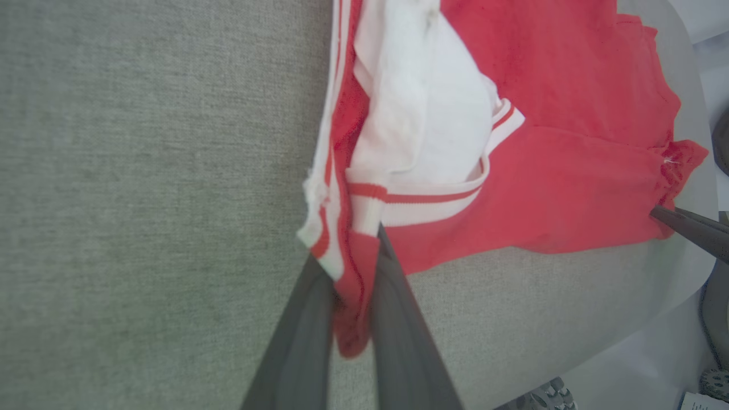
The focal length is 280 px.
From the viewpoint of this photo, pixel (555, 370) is 8.4 inches away.
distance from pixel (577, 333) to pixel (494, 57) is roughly 8.9 inches
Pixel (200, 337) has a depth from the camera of 4.3 inches.
